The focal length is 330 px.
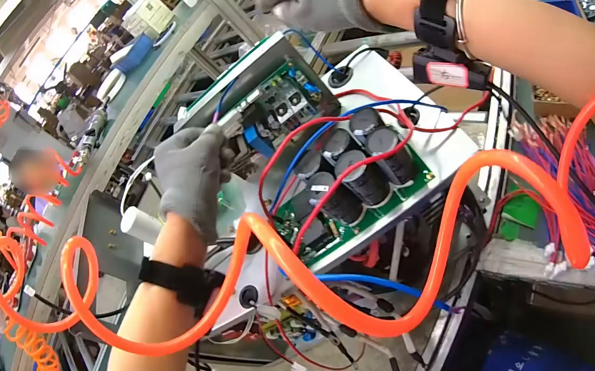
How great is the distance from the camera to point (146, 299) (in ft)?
0.801

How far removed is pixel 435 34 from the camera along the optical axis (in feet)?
0.688

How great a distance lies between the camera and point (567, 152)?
165mm

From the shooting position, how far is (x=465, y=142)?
1.047 feet

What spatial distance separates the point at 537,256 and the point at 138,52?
3.356 ft

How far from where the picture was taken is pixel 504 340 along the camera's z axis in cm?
53.2

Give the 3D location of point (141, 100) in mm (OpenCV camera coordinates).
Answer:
(-366, -191, 695)

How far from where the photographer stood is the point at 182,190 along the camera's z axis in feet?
0.931

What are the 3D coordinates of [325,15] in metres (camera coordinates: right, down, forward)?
(0.025, -0.150, 0.266)

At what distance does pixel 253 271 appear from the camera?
401 millimetres

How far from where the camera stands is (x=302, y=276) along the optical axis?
0.135 m

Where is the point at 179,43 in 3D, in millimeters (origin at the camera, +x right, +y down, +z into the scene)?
(-301, -353, 744)

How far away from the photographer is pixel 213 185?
308 millimetres
